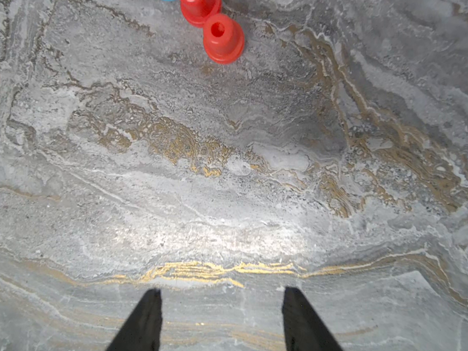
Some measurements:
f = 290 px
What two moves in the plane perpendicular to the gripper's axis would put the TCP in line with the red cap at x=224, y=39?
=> Shift 2 mm left and 65 mm up.
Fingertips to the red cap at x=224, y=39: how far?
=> I'd put it at 121 mm.
